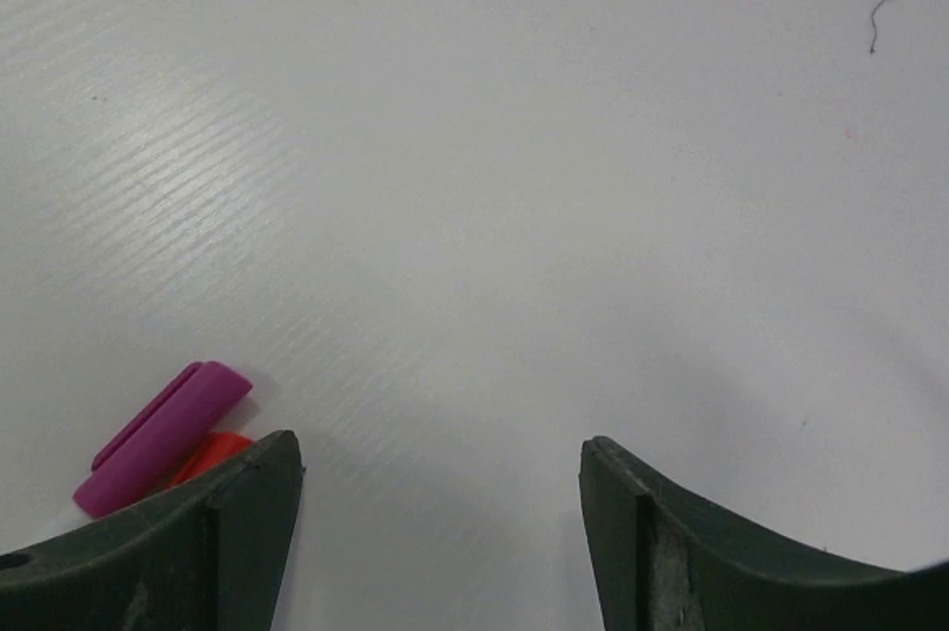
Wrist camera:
<question>how far left-right is the purple cap relative to the hand
A rough figure will do. Write numbers in words.</question>
<answer>Sixty millimetres to the left</answer>
